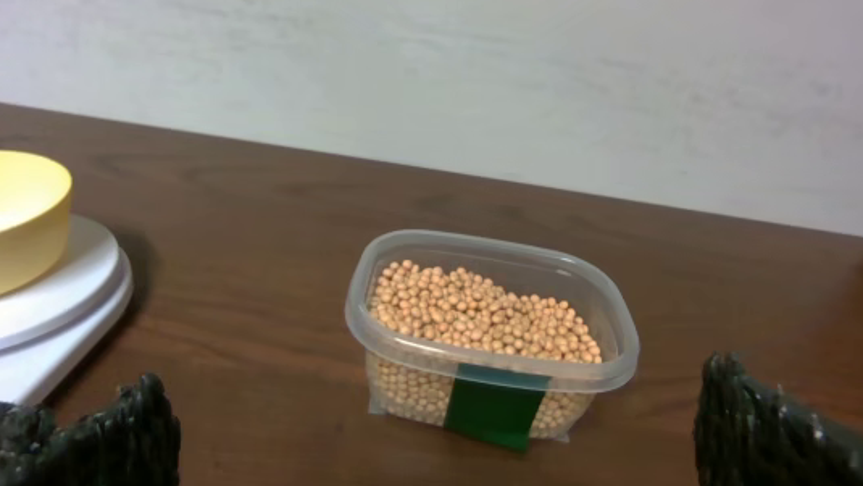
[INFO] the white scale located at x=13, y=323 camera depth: 27.5 centimetres.
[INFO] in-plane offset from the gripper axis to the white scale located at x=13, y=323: Left: 21.9 centimetres, then down: 8.4 centimetres.
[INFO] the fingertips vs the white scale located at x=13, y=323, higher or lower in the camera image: Lower.
